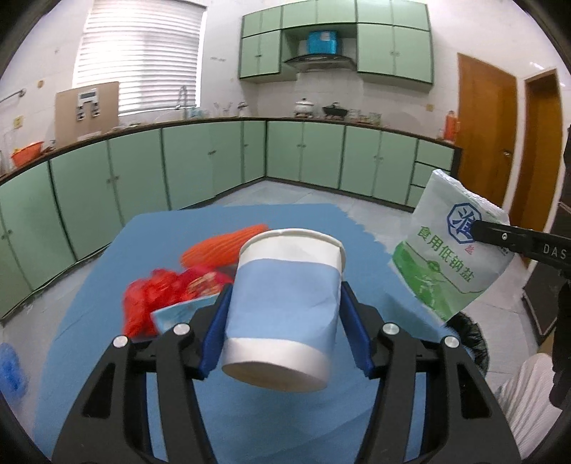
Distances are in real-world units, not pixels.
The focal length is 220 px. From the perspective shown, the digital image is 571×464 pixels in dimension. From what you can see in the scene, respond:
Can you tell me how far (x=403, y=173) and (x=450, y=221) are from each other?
6.637ft

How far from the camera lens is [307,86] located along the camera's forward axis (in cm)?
238.8

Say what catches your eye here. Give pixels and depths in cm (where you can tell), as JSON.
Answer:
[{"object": "blue table", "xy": [100, 285]}, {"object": "blue-and-white paper cup", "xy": [285, 306], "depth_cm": 9.0}]

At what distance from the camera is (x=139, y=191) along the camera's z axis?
1274 mm

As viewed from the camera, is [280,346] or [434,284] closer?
[280,346]

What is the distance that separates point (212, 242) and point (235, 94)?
2.841 m

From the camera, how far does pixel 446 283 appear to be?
17.1 centimetres

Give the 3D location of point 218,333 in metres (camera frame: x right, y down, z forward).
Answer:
(-0.029, 0.042, 0.083)

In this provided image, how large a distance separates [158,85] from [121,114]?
0.483 meters

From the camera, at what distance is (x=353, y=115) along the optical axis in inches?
76.31

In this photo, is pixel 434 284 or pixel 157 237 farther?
pixel 157 237

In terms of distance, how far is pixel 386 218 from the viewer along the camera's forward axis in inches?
71.05

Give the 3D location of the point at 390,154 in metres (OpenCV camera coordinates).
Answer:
(0.979, -0.765, 1.835)

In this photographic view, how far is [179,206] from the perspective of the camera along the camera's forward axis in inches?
64.90

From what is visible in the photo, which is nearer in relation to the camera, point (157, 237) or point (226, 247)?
point (226, 247)

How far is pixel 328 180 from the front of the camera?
7.463ft

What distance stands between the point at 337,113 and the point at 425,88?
106.4 cm

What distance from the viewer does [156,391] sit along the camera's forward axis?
5.69 inches
